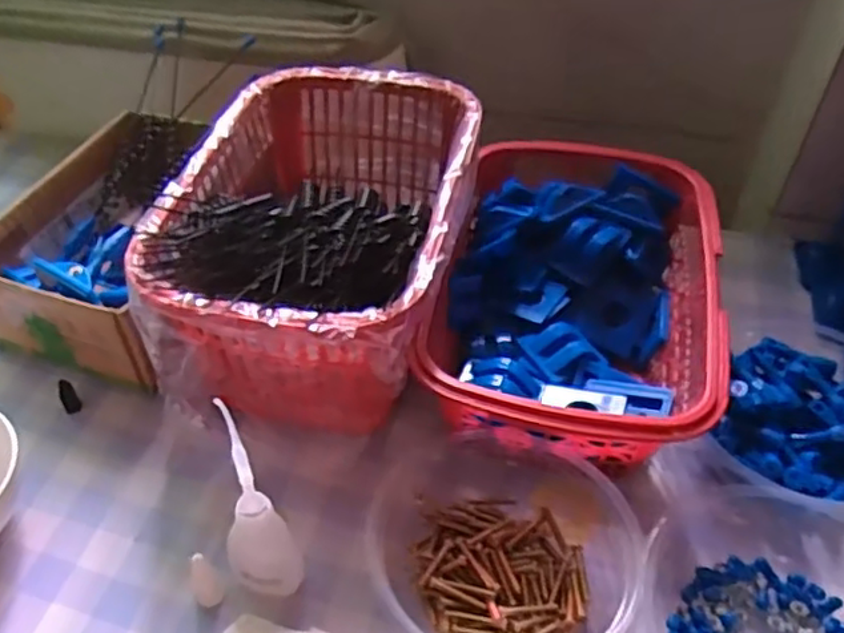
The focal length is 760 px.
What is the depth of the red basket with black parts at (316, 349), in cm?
44.9
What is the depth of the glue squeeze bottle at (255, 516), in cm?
32.1
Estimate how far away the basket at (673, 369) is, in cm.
42.7
